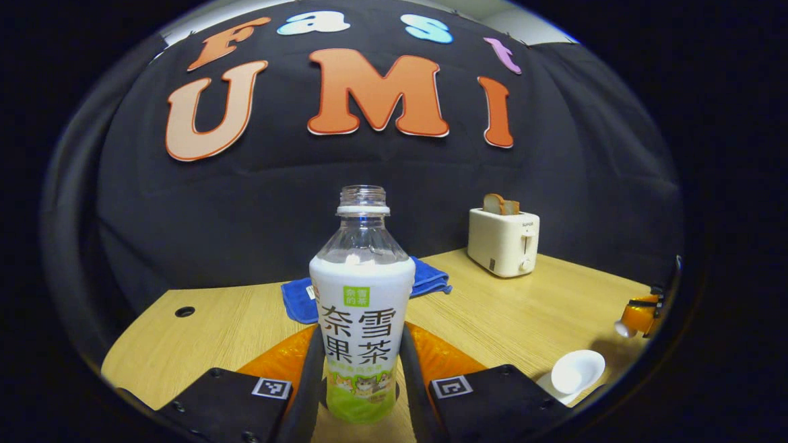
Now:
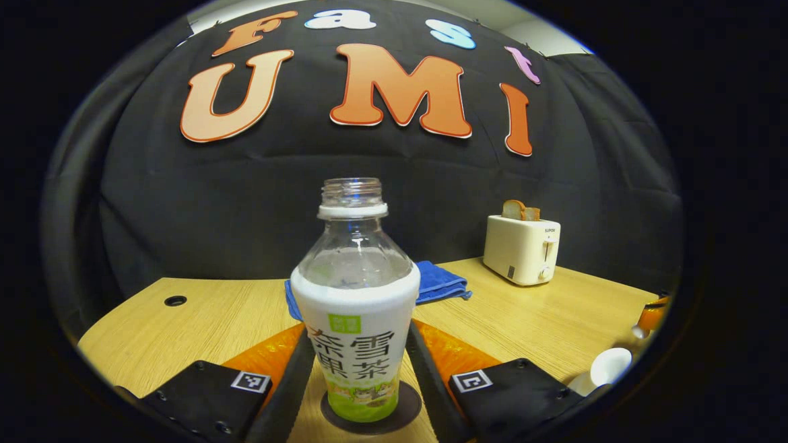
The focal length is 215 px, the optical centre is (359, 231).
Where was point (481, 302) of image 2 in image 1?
[462, 295]
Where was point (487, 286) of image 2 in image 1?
[469, 278]
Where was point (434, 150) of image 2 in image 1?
[411, 151]
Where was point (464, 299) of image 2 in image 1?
[445, 293]
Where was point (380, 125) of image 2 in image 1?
[357, 132]
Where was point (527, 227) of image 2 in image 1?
[505, 222]
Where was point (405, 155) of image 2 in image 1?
[383, 159]
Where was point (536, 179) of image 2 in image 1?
[518, 170]
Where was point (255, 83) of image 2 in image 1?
[233, 98]
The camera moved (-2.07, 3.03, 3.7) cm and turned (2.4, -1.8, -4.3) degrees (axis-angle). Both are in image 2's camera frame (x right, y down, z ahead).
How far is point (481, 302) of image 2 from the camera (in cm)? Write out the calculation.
Same point in image 1: (462, 295)
Lens distortion: too large to triangulate
Depth ≈ 33.5 cm
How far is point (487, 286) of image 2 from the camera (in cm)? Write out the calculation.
Same point in image 1: (469, 278)
Lens distortion: too large to triangulate
Depth ≈ 40.8 cm
